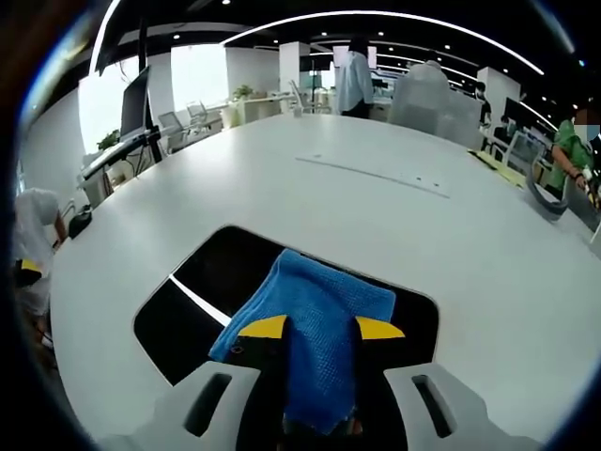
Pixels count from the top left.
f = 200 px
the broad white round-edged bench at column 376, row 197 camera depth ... 26 cm
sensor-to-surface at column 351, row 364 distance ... 9 cm
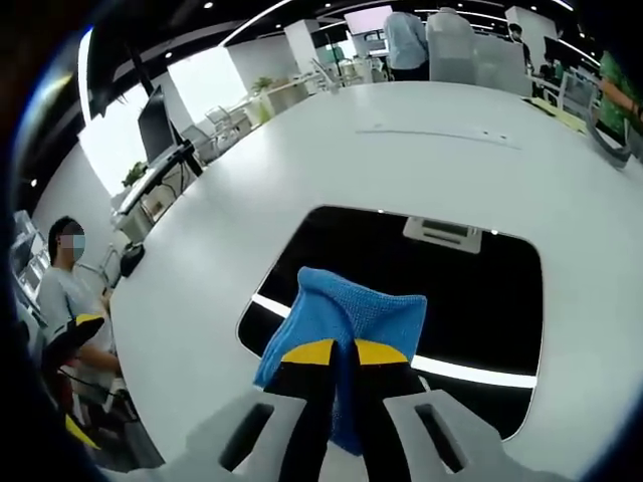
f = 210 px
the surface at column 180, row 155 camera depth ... 46 cm
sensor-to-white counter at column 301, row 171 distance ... 31 cm
